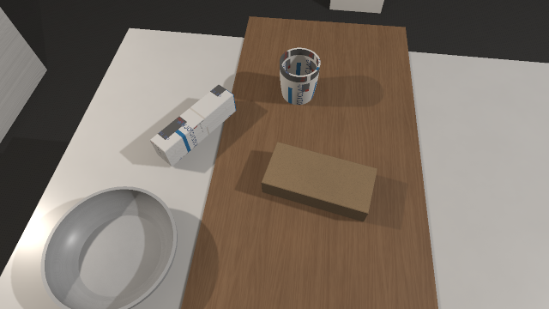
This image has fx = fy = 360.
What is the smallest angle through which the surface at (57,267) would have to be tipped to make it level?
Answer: About 55 deg.
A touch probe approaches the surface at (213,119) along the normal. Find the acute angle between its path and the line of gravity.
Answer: About 90 deg.
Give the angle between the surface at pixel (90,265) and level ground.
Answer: About 0 deg.
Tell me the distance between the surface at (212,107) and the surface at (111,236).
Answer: About 0.201 meters.
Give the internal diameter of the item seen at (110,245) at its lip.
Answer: About 0.134 meters.
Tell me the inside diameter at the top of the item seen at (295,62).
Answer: About 0.051 meters.
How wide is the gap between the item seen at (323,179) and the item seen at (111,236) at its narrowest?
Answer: About 0.108 meters.
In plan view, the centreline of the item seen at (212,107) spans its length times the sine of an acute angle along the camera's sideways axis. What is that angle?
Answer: About 41 deg.
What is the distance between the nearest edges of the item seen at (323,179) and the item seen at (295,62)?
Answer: About 0.084 meters.
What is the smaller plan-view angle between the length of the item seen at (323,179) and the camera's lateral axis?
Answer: About 18 deg.
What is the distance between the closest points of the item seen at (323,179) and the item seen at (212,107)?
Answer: About 0.092 meters.
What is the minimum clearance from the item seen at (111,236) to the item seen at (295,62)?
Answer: About 0.225 meters.
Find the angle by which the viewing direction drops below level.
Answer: About 58 deg.
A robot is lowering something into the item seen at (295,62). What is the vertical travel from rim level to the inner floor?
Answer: About 0.059 meters.
